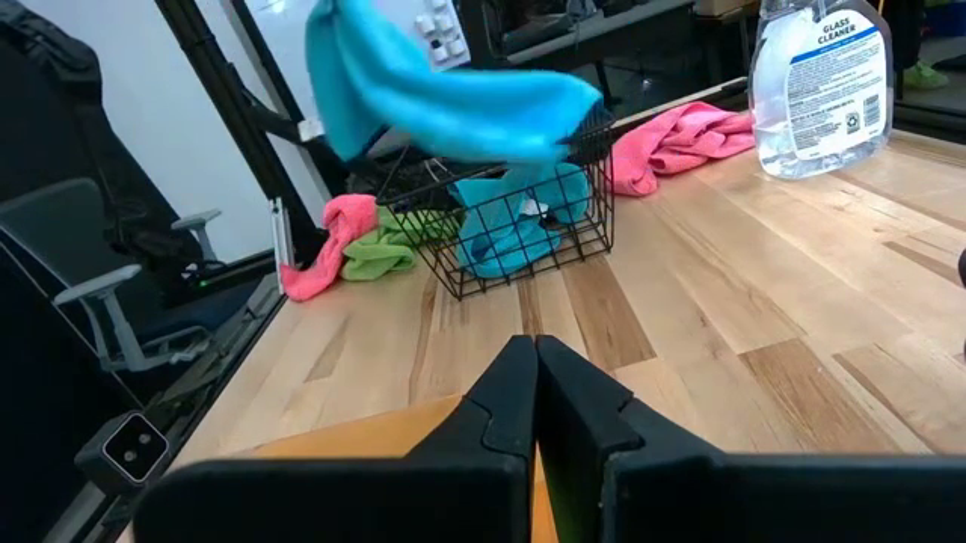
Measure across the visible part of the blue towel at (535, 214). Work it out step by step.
Physical size ≈ 12.9 cm
Endpoints: (461, 233), (588, 201)
Apparent size = sqrt((588 - 461)^2 + (233 - 201)^2) = 131 px
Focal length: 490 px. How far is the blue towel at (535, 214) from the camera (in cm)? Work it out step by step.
Depth = focal length * physical size / apparent size = 490 * 12.9 / 131 = 48.3 cm
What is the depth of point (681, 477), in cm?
4.2
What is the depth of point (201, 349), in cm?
200.4
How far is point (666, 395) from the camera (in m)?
0.298
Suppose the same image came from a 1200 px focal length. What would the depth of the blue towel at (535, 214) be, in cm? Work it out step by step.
Depth = focal length * physical size / apparent size = 1200 * 12.9 / 131 = 118.2 cm
